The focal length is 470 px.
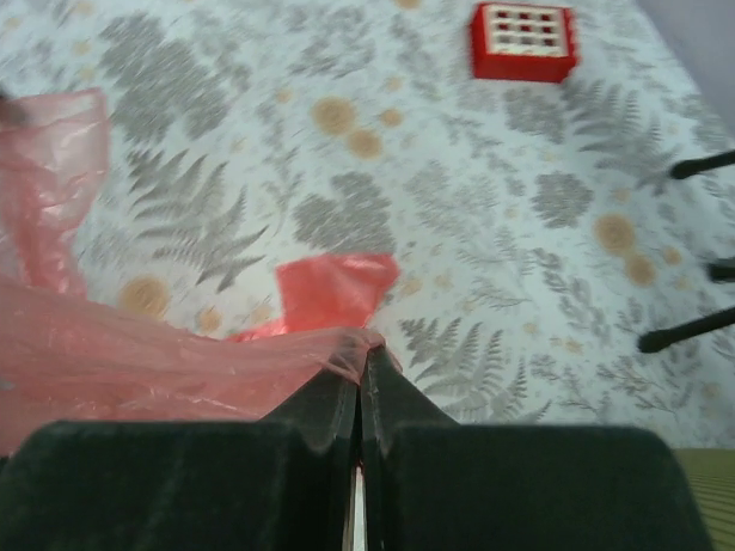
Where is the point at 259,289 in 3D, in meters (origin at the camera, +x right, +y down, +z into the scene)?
(-0.091, 0.012, 0.399)

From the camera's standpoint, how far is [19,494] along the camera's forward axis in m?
0.03

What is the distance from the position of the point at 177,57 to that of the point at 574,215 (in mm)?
407

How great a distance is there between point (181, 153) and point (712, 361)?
0.52 meters

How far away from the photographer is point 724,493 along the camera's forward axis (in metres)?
0.26

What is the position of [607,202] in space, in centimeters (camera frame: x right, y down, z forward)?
(23.1, -7.0, 45.1)

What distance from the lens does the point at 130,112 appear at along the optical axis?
1.404 ft

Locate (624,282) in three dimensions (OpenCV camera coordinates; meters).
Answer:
(0.237, 0.007, 0.432)

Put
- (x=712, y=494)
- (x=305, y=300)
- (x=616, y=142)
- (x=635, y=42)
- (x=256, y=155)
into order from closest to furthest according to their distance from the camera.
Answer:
(x=712, y=494) < (x=305, y=300) < (x=256, y=155) < (x=616, y=142) < (x=635, y=42)

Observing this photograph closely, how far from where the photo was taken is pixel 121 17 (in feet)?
1.48

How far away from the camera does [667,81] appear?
0.49 m

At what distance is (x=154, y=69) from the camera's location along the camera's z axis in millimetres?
441

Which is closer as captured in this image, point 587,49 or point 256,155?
point 256,155

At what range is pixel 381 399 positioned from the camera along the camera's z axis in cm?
9.0

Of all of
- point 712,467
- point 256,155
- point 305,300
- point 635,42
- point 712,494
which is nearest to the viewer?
point 712,494

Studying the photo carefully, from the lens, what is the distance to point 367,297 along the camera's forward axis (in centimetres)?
40.4

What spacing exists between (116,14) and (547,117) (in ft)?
1.43

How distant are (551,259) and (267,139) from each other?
28.4 cm

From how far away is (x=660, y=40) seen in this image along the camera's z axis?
50.8cm

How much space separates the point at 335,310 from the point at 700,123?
42.7 cm

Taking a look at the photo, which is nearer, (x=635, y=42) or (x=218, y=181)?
(x=218, y=181)

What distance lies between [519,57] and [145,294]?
403 mm
